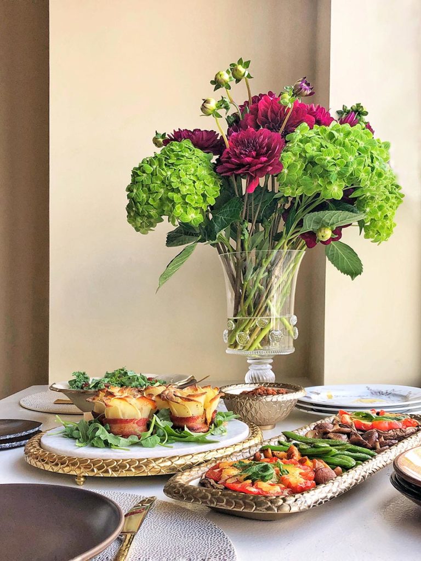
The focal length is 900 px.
Question: In terms of distance from the camera, does the glass vase @ (260, 307) exceed the round gold tray @ (127, 465)?
Answer: Yes.

Question: If you measured straight from the glass vase @ (260, 307) to the round gold tray @ (127, 465) with a ruler, what would you get? Roughly is fine.
Answer: Around 0.5 metres.

Question: If you stretched a string from the white plate with floral rim @ (352, 410) straight to the gold serving bowl @ (261, 403), how long would it be? Roughly is fine.
Answer: Around 0.2 metres.

Question: Please report the distance between the lens and the cut flower bouquet. Roughly is fine.
Answer: Around 1.8 metres.

